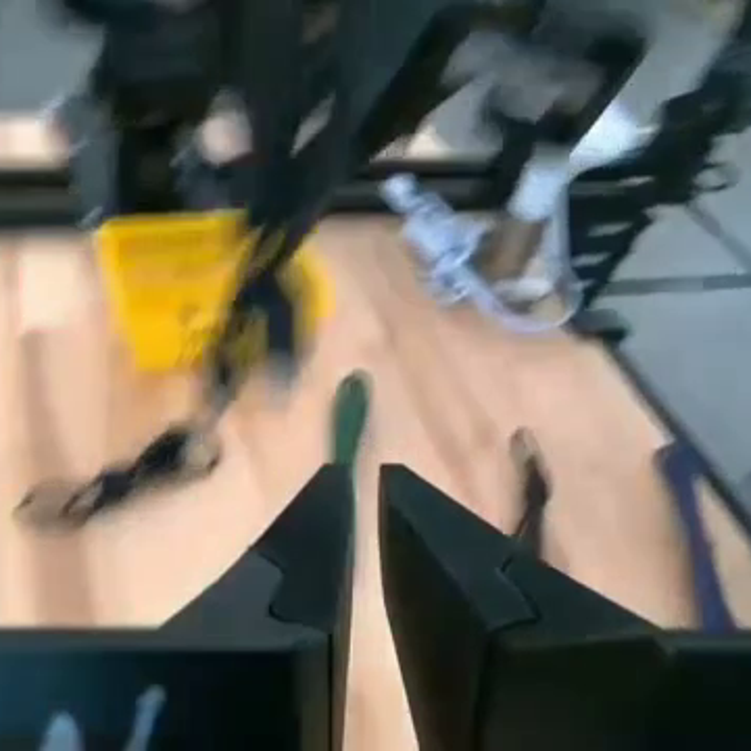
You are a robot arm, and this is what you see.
quick check: the basket located at (x=170, y=253) left or right of the tool tip -> left
Estimate depth: the basket located at (x=170, y=253). -> 0.504 meters
